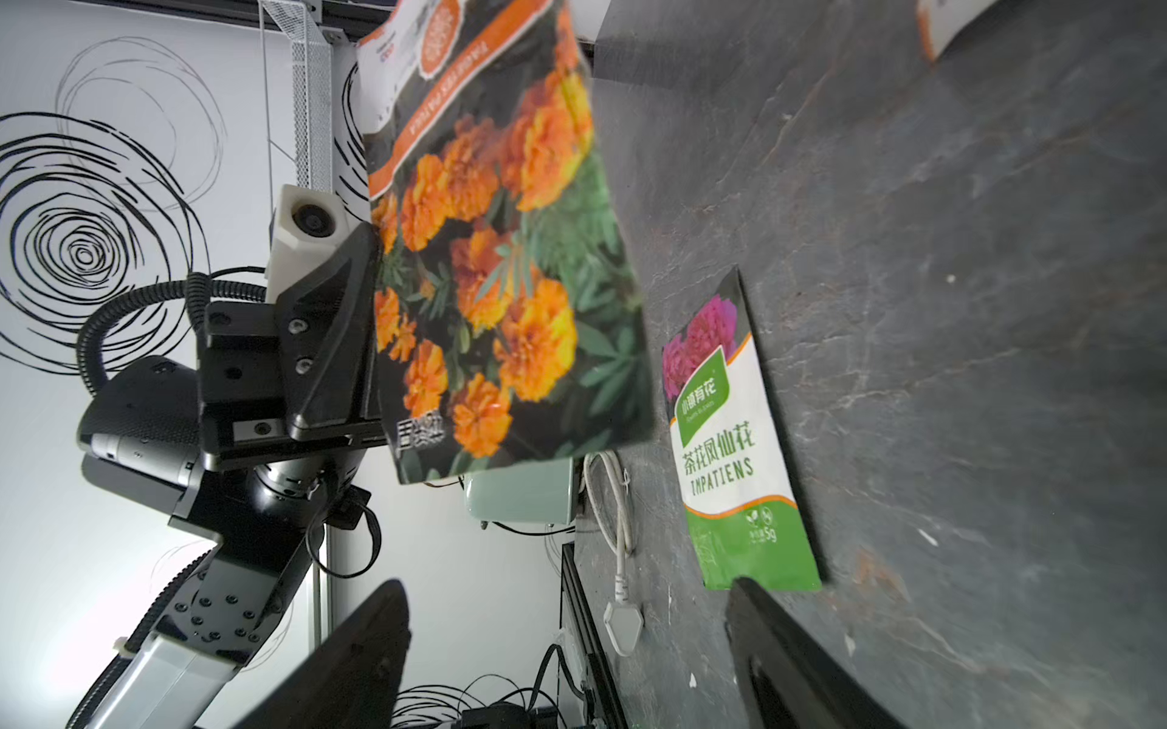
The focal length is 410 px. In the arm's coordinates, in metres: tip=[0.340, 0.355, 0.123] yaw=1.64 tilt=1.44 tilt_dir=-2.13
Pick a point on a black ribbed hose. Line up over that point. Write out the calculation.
Black ribbed hose: at (119, 664)
Where the gripper would land: (971, 575)
Offset right in the picture ~ -0.209 m
Offset up in the picture ~ -0.098 m
Picture right, in the arm's axes = (cos(yaw), sin(yaw)) = (cos(1.64), sin(1.64)) = (-0.069, 0.998)
Picture up, in the arm's axes = (-sin(yaw), cos(yaw)) = (-0.998, -0.069)
Move = offset right * picture right + offset up * picture up = -0.209 * (-0.069, 0.998) + (-0.098) * (-0.998, -0.069) = (0.112, -0.202) m
Goal = tip + move = (0.340, 0.355) + (0.112, -0.202) = (0.452, 0.153) m
Distance to move = sqrt(0.112**2 + (-0.202)**2) = 0.231 m
Lined up before the move (within 0.02 m)? 0.231 >= 0.02, so no
